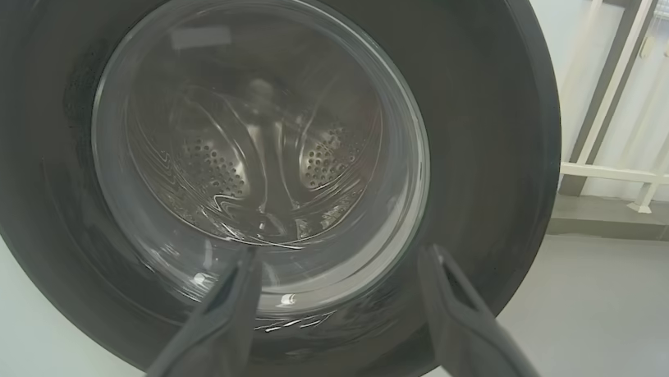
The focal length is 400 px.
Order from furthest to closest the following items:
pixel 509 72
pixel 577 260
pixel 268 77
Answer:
pixel 577 260 → pixel 268 77 → pixel 509 72

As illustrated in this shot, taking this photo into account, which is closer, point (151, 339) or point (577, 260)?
point (151, 339)

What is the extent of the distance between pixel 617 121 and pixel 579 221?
407 millimetres

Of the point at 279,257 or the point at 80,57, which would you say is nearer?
the point at 80,57

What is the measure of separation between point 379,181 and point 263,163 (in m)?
0.128

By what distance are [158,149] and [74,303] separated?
173mm

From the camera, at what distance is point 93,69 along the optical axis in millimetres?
335

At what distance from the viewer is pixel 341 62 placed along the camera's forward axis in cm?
37.3

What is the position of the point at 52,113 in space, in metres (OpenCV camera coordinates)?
(-0.236, -0.063, 0.332)

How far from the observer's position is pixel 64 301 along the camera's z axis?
387 mm

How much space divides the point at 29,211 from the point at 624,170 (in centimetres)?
187.0

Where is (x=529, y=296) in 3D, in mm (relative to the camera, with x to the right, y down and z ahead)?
(511, 286, 1037)

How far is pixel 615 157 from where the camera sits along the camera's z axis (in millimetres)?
1546

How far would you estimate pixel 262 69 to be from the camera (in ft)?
1.264

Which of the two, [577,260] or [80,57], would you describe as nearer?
[80,57]

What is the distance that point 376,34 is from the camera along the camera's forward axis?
326mm

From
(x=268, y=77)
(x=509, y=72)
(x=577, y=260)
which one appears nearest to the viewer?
(x=509, y=72)

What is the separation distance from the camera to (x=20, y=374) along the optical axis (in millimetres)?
457

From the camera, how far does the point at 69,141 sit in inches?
13.86

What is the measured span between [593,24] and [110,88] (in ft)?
4.950

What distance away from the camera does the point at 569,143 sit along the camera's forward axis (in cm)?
151.4

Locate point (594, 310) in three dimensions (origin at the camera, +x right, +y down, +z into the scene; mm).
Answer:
(677, 319, 1015)

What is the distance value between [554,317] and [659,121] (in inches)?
40.72
